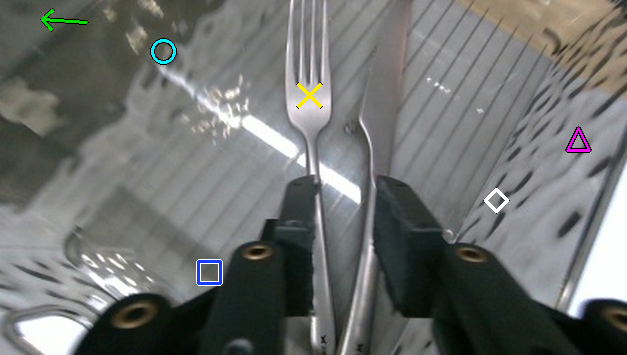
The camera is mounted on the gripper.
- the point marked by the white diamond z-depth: 0.146 meters
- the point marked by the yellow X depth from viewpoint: 0.167 meters
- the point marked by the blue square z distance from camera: 0.146 meters
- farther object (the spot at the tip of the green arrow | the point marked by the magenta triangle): the spot at the tip of the green arrow
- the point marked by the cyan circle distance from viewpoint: 0.170 meters
